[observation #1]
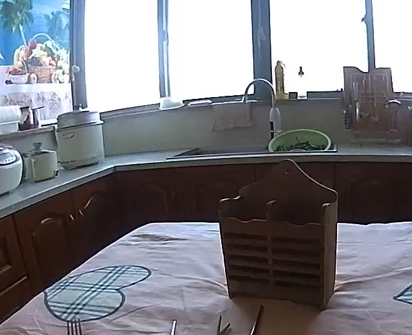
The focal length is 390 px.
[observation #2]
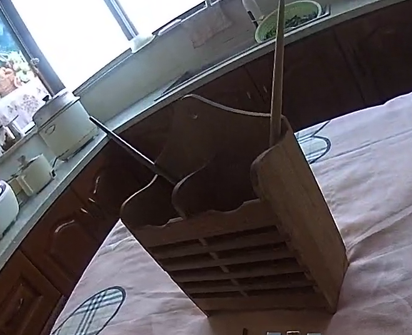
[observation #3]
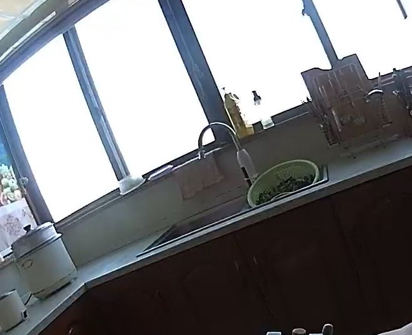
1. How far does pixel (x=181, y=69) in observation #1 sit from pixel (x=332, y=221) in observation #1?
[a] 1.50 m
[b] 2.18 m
b
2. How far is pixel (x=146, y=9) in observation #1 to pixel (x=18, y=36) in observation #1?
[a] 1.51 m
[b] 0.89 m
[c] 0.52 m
b
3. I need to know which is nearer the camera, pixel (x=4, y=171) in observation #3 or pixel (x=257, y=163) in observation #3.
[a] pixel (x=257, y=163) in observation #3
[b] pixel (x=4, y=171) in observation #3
a
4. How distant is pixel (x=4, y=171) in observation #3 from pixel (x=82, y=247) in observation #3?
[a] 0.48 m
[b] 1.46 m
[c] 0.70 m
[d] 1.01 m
c
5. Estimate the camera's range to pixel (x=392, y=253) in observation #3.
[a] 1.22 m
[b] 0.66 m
a
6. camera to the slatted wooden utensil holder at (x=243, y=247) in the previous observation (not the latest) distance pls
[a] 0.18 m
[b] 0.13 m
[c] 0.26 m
c
